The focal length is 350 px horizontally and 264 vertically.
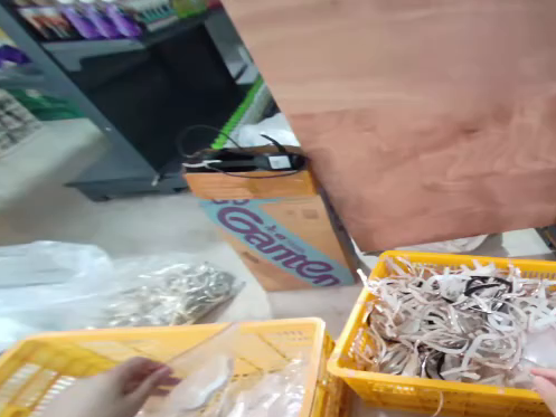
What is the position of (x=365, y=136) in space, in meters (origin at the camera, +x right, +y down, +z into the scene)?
(0.198, -0.224, 0.892)

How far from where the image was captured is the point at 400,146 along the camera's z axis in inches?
34.70

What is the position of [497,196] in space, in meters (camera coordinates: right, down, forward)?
(0.605, -0.079, 0.938)

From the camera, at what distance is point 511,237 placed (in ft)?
3.756

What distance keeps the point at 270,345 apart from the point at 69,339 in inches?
16.05

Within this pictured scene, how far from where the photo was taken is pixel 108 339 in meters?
0.954

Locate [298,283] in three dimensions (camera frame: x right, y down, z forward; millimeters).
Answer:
(47, 306, 1180)

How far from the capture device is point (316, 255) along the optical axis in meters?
1.059

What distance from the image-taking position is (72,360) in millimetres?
999

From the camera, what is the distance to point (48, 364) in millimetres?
985

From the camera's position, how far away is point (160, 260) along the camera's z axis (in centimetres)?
135.7

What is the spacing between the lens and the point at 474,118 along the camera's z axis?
2.622ft

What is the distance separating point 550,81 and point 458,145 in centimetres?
25.9

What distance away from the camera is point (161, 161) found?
2.193 metres
